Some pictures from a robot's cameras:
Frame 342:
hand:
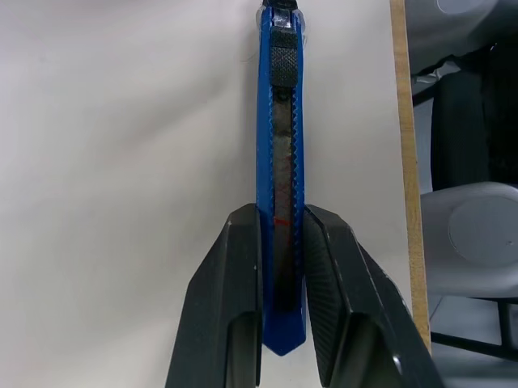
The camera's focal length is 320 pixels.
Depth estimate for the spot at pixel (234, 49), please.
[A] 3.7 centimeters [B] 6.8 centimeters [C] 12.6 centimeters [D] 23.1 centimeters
C
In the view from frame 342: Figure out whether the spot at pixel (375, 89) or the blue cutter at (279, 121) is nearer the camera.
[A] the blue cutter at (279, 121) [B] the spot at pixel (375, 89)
A
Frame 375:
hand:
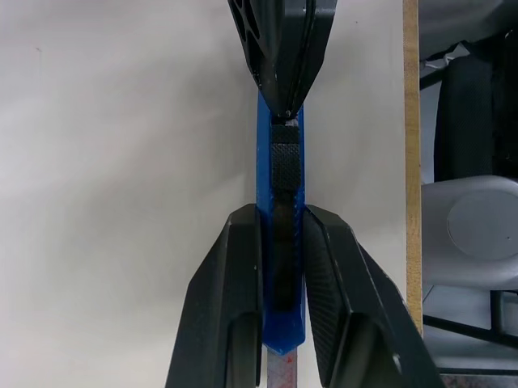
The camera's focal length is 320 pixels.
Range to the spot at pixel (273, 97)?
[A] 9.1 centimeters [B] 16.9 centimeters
A
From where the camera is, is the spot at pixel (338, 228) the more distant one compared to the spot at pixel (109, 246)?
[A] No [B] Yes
A
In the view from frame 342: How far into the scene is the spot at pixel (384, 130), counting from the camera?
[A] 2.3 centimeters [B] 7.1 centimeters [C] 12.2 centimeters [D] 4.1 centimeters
C
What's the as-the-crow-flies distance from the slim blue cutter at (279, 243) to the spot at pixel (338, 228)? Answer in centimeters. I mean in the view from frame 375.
2.0 centimeters
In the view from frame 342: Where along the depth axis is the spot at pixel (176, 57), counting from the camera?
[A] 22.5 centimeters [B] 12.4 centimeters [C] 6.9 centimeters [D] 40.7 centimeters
B
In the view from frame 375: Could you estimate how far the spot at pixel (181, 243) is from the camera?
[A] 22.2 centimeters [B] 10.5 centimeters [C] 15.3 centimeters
B
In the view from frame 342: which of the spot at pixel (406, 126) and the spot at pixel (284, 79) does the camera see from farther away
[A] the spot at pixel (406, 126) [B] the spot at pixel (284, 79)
A
